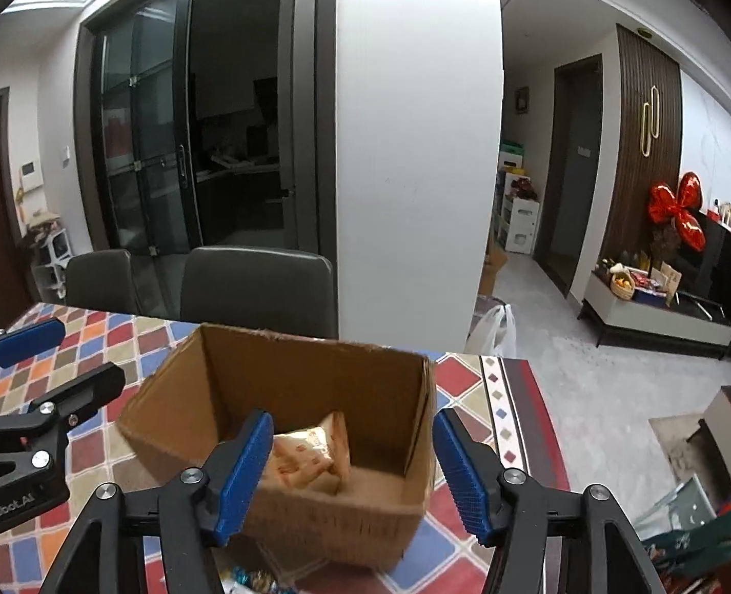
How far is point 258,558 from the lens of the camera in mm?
208

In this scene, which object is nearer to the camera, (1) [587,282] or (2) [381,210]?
(2) [381,210]

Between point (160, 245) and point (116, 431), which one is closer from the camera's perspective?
point (116, 431)

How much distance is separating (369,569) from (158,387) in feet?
0.831

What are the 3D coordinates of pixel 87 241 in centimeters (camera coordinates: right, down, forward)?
(-168.8, -39.8, 135.9)

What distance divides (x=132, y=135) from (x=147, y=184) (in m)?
0.311

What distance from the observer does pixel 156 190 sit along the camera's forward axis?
51.96 inches

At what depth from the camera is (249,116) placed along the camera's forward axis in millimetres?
2906

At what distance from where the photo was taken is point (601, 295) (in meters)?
1.680

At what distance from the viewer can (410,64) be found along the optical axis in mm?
882

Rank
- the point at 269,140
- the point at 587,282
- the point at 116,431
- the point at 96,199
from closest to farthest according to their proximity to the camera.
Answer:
the point at 116,431
the point at 96,199
the point at 587,282
the point at 269,140

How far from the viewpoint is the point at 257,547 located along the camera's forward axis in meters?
0.219

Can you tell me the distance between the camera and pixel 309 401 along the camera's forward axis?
0.308 meters

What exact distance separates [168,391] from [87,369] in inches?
15.32

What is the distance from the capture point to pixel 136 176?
4.193ft

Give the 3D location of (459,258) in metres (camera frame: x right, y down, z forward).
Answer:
(0.372, -0.158, 1.211)

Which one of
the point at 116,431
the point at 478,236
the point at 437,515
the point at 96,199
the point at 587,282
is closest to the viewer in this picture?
the point at 437,515

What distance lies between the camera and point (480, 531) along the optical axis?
6.0 centimetres

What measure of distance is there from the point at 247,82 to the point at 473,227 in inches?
119.12

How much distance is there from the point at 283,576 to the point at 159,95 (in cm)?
178.5

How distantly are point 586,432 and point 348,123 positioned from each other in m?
1.651

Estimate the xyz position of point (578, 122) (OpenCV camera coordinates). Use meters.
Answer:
(1.905, -1.621, 2.036)

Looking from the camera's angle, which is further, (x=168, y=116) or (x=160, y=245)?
(x=160, y=245)
